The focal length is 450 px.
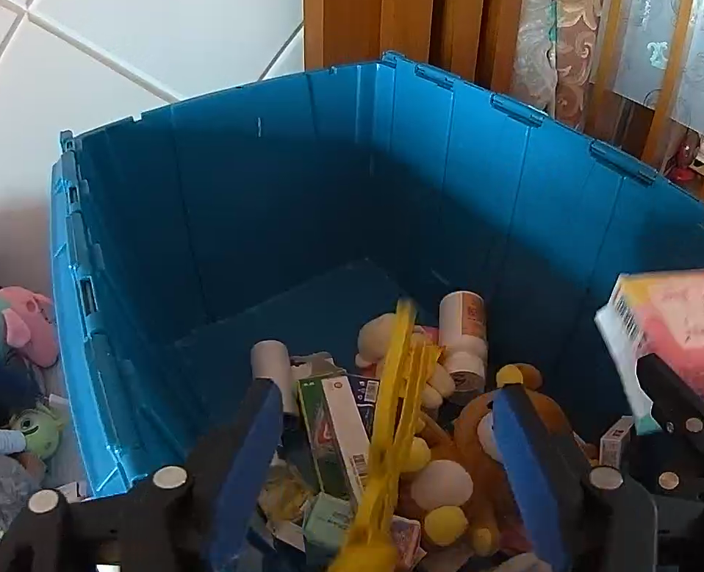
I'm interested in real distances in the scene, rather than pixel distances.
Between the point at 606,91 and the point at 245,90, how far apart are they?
3.880ft

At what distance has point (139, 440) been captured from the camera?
144 millimetres

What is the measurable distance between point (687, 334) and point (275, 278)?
1.694 ft

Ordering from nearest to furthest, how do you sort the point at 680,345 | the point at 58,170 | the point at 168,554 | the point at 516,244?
1. the point at 168,554
2. the point at 680,345
3. the point at 58,170
4. the point at 516,244

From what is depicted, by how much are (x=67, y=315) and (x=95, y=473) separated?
0.090 meters

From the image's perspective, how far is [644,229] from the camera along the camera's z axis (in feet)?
1.012

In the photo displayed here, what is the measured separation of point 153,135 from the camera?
1.366ft

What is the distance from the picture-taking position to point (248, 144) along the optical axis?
1.584 feet

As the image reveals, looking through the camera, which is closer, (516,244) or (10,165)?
(516,244)

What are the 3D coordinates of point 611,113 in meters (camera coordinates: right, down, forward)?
(0.821, -0.549, 1.191)

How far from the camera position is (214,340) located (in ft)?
1.855

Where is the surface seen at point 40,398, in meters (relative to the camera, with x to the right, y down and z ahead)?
(-0.366, 0.132, 0.424)

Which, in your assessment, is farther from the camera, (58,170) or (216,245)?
(216,245)

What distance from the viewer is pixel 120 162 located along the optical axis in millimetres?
411

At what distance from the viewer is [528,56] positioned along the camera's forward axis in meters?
0.870

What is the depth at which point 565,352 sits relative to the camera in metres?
0.421

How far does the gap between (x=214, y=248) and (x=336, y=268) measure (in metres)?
0.198

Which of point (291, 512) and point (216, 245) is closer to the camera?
point (291, 512)

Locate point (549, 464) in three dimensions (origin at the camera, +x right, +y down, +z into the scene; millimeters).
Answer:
(39, 36, 79)

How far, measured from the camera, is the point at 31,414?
1.355 ft

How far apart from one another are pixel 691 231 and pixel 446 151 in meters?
0.277

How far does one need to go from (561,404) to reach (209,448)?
1.477 feet

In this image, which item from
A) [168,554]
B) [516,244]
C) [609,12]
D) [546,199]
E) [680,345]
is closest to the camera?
[168,554]
